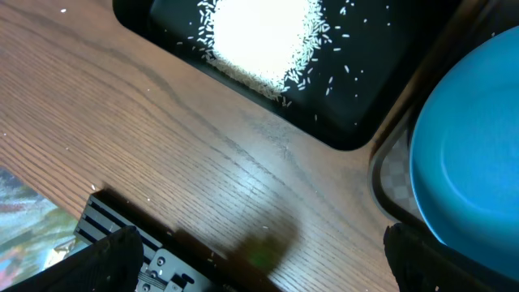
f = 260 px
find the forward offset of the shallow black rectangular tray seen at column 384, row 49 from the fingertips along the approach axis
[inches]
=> 7.4
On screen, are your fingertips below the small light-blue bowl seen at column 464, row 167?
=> yes
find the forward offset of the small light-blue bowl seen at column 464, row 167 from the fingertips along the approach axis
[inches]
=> 5.4
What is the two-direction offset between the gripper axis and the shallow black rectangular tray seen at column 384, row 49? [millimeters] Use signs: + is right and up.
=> +114, +47
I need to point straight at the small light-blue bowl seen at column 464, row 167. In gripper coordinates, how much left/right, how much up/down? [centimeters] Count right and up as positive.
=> +18.7, -5.0
